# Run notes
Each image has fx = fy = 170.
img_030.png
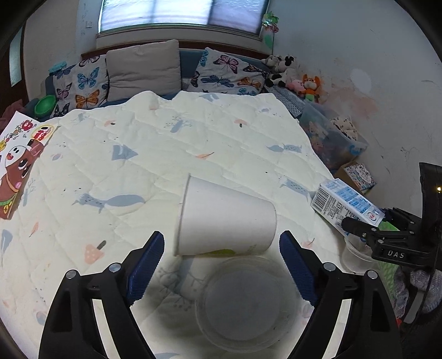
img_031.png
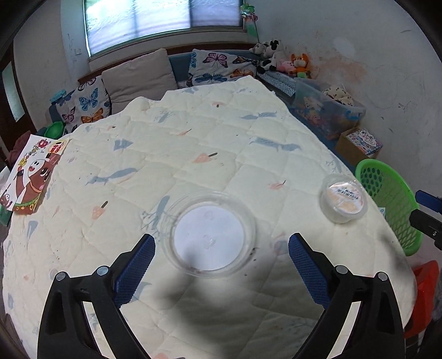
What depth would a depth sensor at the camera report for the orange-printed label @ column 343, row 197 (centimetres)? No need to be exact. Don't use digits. Sixteen centimetres.
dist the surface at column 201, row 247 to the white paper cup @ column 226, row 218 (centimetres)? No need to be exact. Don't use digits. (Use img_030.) Three centimetres.
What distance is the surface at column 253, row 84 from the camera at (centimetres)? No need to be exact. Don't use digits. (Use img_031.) Forty-four centimetres.
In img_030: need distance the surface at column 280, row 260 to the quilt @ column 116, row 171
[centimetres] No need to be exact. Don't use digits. Twenty-four centimetres.
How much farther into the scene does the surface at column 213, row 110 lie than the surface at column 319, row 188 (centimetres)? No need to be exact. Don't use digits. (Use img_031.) Fourteen centimetres.
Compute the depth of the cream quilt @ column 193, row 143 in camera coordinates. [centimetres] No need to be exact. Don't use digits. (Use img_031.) Twenty-eight centimetres.
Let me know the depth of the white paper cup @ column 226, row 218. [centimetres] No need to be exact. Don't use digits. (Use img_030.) Thirteen centimetres.
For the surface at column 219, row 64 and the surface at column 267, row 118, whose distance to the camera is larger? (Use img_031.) The surface at column 219, row 64.
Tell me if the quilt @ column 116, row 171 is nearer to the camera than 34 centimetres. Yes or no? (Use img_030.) Yes.
